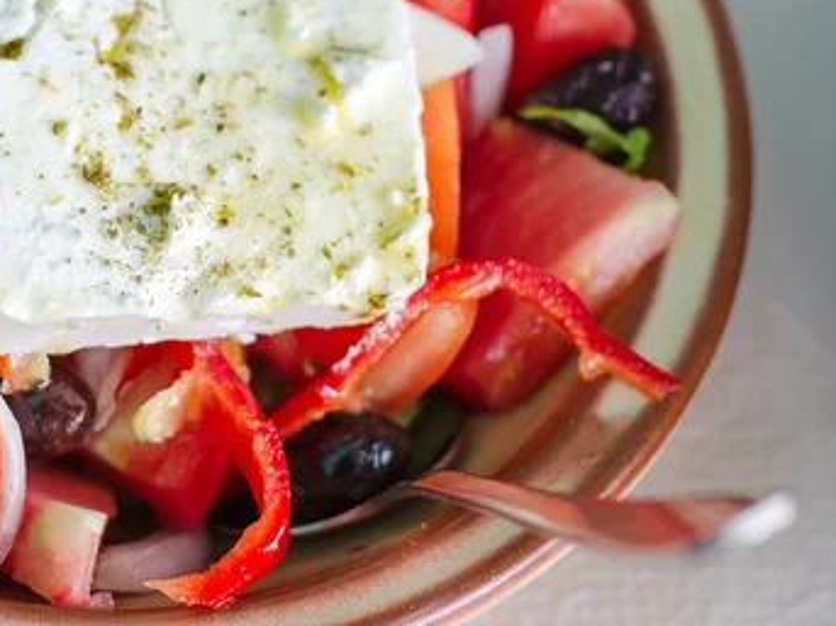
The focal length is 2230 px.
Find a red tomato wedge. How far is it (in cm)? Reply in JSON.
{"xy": [554, 239], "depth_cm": 34.5}
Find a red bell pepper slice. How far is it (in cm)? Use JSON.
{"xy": [474, 291], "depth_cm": 33.3}
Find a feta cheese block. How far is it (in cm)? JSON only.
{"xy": [205, 103], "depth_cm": 32.5}
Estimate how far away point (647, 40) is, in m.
0.36
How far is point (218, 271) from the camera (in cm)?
31.4
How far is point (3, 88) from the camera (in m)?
0.32
